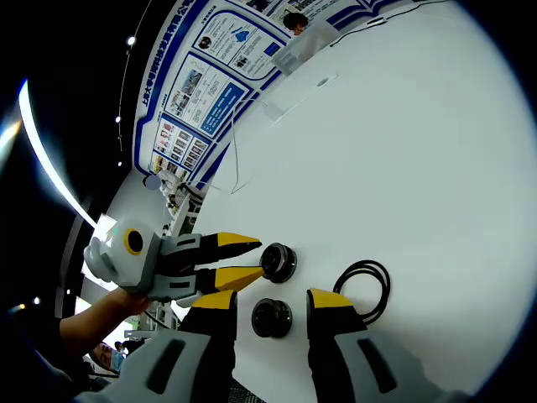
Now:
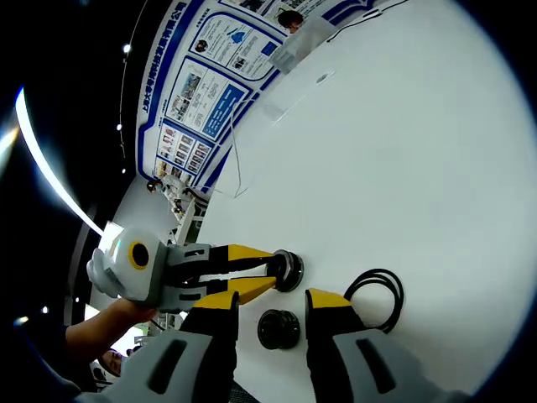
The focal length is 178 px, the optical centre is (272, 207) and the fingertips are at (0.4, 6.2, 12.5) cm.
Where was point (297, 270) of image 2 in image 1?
[290, 263]
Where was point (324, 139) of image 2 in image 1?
[322, 140]
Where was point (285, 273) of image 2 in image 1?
[279, 265]
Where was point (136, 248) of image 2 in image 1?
[131, 235]
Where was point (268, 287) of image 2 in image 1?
[259, 275]
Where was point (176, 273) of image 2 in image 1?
[169, 264]
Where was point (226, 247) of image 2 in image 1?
[216, 235]
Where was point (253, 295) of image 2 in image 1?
[245, 284]
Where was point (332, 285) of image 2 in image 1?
[324, 276]
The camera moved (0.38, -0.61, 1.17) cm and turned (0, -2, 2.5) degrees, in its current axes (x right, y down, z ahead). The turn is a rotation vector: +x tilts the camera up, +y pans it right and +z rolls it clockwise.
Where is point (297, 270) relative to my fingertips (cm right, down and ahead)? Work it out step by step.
In image 1: (290, 263)
Lens distortion: small
Without the rotation = (290, 263) rotated by (0, 2, -2.5) degrees = (299, 262)
Parallax in y = 262 - 270 = -8 px, too small to triangulate
Depth by eye ≈ 16.5 cm
Right of the camera ≈ 2.5 cm
Down from the camera ≈ 6.1 cm
From the fingertips = (right, down, depth) - fingertips = (2.5, 6.1, 16.5) - (0.4, 6.2, 12.5) = (2.1, -0.1, 4.0) cm
Is that point where the fingertips would close? no
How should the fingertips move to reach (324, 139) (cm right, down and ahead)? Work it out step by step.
In image 1: (322, 140)
Lens distortion: small
Without the rotation = (322, 140) rotated by (0, 2, -2.5) degrees = (326, 137)
Parallax in x = 326 - 324 = 2 px, too small to triangulate
Depth by eye ≈ 23.9 cm
Right of the camera ≈ 7.7 cm
Down from the camera ≈ -10.0 cm
From the fingertips = (right, down, depth) - fingertips = (7.7, -10.0, 23.9) - (0.4, 6.2, 12.5) = (7.3, -16.2, 11.4) cm
Is that point where the fingertips would close? no
